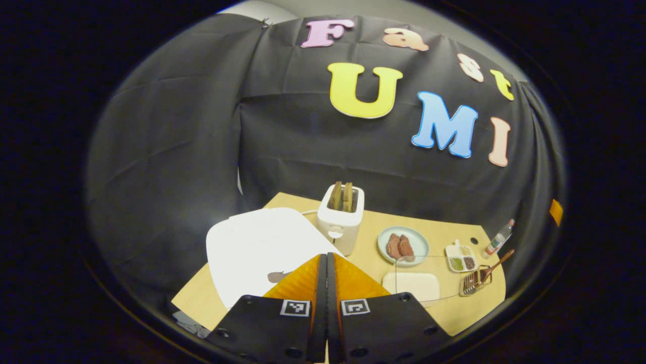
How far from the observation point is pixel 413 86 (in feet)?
1.752

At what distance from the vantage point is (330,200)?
0.530 m

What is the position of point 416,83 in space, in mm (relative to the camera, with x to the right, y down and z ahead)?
(445, -548, 520)

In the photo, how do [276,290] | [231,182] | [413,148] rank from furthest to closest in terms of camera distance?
1. [231,182]
2. [413,148]
3. [276,290]

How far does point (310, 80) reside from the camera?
63.9cm

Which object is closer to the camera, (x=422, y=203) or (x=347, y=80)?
(x=347, y=80)

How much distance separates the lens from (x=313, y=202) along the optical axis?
2.718ft

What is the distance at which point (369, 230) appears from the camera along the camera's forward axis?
2.116 feet

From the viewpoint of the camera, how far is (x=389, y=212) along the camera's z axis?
2.704 feet

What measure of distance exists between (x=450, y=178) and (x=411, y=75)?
0.626 meters

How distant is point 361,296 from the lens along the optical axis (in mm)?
70

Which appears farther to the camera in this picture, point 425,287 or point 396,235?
point 396,235

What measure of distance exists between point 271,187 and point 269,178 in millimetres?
66

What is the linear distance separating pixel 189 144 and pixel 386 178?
99.3 centimetres

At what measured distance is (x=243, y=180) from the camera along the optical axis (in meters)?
0.963

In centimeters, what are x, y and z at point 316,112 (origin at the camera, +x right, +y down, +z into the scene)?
(-2.9, -39.1, 70.4)

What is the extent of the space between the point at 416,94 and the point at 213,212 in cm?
127.8

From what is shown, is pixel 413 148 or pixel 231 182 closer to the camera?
pixel 413 148

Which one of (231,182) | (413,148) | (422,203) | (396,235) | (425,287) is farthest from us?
(231,182)

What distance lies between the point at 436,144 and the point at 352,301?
0.816 m

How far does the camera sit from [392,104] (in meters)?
0.605

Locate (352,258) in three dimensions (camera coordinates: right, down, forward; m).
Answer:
(0.105, 0.293, 0.505)

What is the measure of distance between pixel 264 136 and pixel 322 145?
333 millimetres
